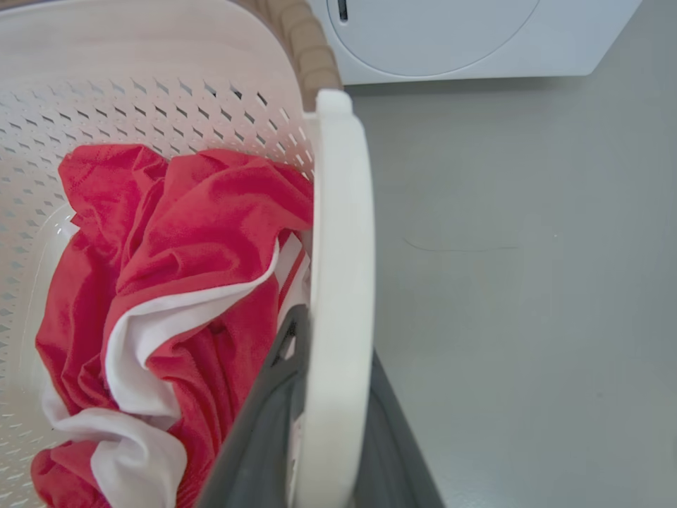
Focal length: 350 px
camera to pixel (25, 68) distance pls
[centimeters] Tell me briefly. 16.6 cm, roughly.
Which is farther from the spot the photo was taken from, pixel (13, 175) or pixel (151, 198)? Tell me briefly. It would be pixel (13, 175).
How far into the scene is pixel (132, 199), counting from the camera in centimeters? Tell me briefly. Its depth is about 19.6 cm.
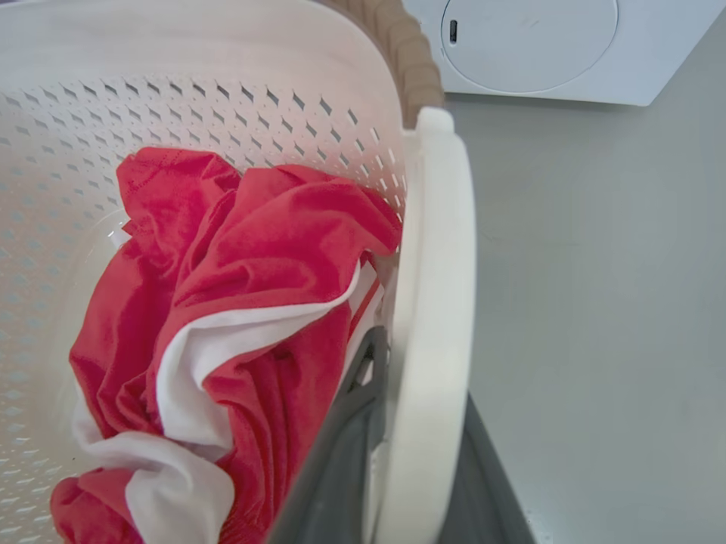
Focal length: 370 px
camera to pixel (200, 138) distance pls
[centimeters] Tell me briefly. 21.4 cm, roughly.
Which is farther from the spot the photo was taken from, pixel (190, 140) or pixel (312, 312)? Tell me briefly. It would be pixel (190, 140).
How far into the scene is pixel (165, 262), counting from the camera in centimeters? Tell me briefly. Its depth is about 22.1 cm.
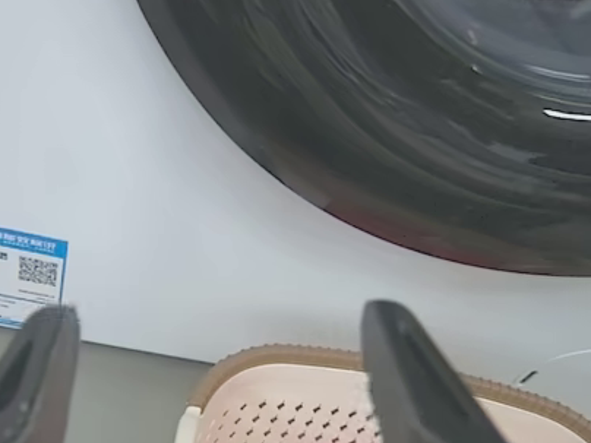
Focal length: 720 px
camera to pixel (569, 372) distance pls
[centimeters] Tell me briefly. 62.8 cm, roughly.
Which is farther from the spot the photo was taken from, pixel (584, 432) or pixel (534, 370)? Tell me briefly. It would be pixel (534, 370).
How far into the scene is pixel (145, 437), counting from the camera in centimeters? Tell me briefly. Its depth is about 55.6 cm.
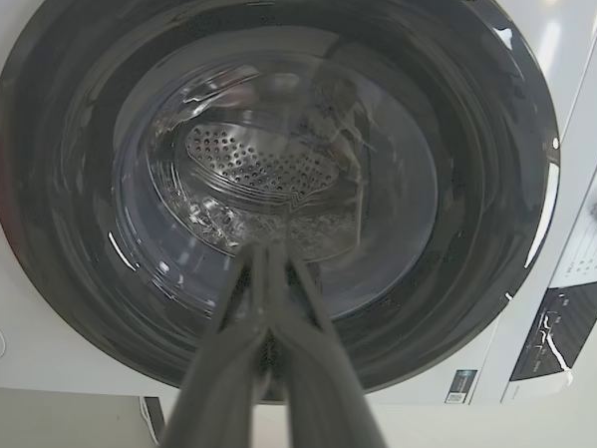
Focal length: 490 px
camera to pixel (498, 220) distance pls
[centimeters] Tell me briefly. 48.0 cm, roughly.
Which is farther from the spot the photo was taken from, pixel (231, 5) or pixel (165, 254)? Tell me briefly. It would be pixel (165, 254).
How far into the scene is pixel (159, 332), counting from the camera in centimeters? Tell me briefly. Its depth is about 55.7 cm.
